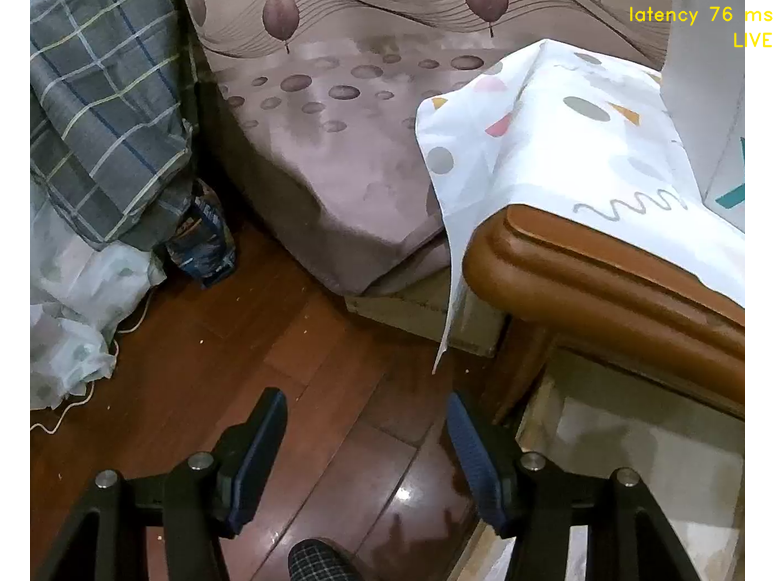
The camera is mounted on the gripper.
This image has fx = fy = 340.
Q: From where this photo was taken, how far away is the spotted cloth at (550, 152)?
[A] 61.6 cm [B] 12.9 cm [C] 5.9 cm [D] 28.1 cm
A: [B]
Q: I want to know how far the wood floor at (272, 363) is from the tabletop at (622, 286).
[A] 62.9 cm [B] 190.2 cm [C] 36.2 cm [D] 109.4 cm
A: [A]
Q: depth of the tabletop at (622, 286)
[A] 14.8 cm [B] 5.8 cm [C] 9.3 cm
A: [C]
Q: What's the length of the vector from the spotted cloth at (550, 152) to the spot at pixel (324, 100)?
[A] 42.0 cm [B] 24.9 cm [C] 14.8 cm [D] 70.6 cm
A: [A]
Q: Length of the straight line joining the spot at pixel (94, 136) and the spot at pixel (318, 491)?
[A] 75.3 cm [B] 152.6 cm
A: [A]
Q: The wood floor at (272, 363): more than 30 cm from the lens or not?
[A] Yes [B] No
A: [A]
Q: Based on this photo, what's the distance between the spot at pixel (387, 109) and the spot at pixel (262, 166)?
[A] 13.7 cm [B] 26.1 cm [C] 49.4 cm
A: [B]
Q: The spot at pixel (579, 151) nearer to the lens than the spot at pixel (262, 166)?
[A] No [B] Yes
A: [B]
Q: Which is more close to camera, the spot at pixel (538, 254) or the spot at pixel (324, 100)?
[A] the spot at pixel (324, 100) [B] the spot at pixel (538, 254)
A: [B]
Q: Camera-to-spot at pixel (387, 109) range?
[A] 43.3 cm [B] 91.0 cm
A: [A]
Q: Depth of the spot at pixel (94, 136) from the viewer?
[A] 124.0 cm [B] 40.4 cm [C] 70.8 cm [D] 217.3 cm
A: [B]
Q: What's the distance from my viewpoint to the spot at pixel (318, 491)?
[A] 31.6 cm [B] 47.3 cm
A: [B]
